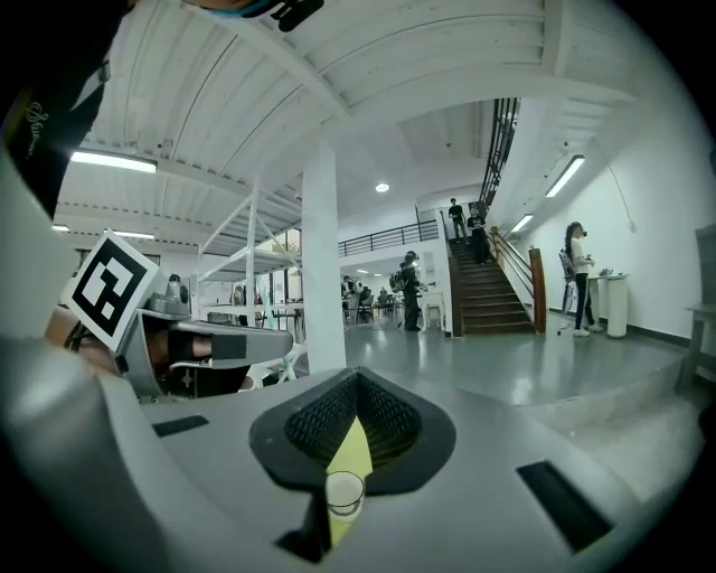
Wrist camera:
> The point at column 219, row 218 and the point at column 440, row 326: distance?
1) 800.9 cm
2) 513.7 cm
2) 513.7 cm
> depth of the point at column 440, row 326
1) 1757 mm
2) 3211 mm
2) 3211 mm
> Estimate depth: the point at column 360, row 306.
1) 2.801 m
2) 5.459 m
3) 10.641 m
2) 5.459 m
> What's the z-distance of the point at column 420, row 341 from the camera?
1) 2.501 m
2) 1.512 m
1) 2.501 m
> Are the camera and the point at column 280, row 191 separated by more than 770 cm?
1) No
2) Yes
1) No
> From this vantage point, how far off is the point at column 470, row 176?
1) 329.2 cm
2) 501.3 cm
2) 501.3 cm
